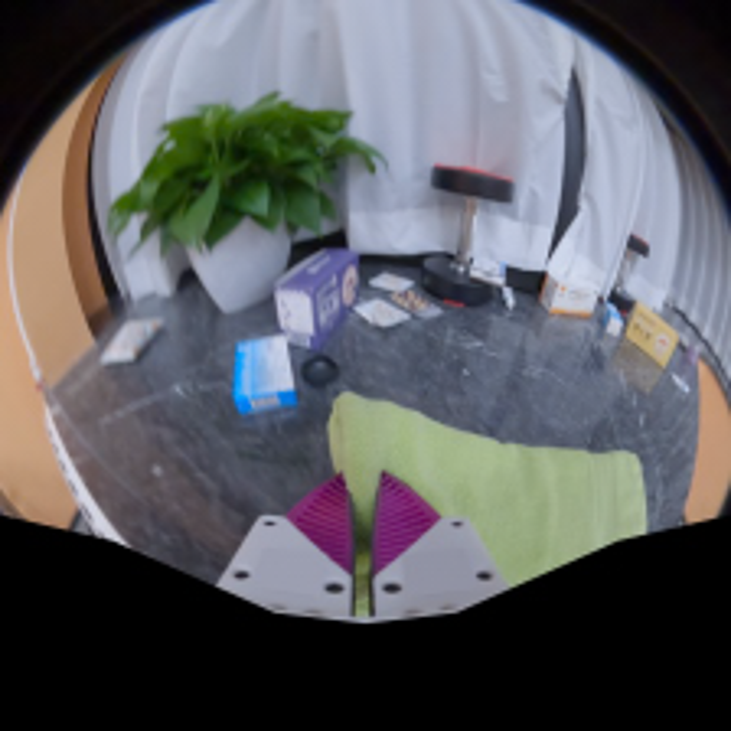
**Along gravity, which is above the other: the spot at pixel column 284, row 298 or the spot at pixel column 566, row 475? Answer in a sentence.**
It's the spot at pixel column 284, row 298.

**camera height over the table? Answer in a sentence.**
It's 25.3 centimetres up.

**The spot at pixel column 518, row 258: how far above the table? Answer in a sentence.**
Its height is 8.7 centimetres.

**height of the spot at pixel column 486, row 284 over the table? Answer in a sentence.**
Its height is 5.3 centimetres.

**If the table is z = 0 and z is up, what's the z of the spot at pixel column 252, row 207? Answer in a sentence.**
Its height is 20.3 centimetres.

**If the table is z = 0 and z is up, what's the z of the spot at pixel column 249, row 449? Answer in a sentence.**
It's 0.0 centimetres up.

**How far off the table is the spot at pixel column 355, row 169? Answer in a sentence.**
It's 23.9 centimetres up.

